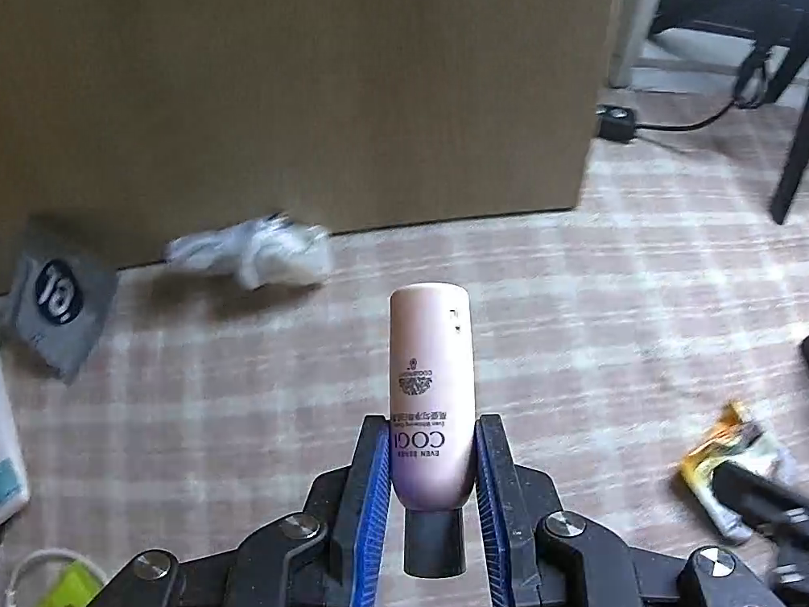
1. If the camera had to face the crumpled white bag at (x=257, y=259) squarely, which way would it rotate, left or right?
1. left
2. right
1.
2. Sweeping a sheet leftward across the whole view, which ends up covered last: the pale pink bottle at (x=431, y=380) or the grey pouch?
1. the pale pink bottle
2. the grey pouch
2.
3. Making a two-panel strip of the grey pouch and the pale pink bottle at (x=431, y=380) arranged as they are in the photo, which panel goes on the right, the pale pink bottle at (x=431, y=380) or the grey pouch?
1. the grey pouch
2. the pale pink bottle
2.
4. Which way, right or left, is the wrong direction to pan the camera to centre the crumpled white bag at (x=257, y=259)?
1. right
2. left
1.
